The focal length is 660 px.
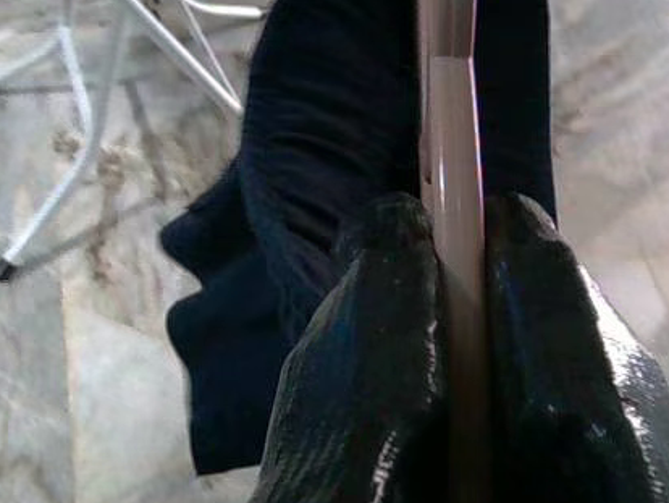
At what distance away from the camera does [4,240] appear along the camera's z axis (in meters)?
1.141

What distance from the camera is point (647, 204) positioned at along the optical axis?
1118 mm

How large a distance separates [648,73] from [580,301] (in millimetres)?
1496

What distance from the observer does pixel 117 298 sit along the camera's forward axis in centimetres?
105.5

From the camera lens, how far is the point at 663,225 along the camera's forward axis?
108.8cm

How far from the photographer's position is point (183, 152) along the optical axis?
125.7 cm

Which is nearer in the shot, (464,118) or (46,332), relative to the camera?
(464,118)

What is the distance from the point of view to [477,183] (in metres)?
0.083

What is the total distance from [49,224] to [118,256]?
0.492 ft

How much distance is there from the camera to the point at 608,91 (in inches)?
51.94

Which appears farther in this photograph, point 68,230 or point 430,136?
point 68,230

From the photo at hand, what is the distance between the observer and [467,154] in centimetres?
8.5

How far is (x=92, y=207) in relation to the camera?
3.868 ft

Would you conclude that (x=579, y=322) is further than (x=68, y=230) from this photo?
No

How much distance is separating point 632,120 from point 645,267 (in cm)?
37.4

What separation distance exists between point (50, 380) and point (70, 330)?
8.0cm

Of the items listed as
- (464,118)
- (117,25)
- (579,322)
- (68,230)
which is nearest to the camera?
(579,322)

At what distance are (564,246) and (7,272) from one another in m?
1.140

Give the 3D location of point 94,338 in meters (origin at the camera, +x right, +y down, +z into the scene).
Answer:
(-0.348, 0.125, 1.015)

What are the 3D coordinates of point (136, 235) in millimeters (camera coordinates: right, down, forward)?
(-327, -29, 1134)

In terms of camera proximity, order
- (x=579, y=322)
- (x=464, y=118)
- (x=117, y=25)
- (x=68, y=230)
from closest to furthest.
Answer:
(x=579, y=322) → (x=464, y=118) → (x=117, y=25) → (x=68, y=230)

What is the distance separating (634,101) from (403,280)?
1.407 meters

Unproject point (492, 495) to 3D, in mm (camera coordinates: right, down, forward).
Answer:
(16, 24, 66)
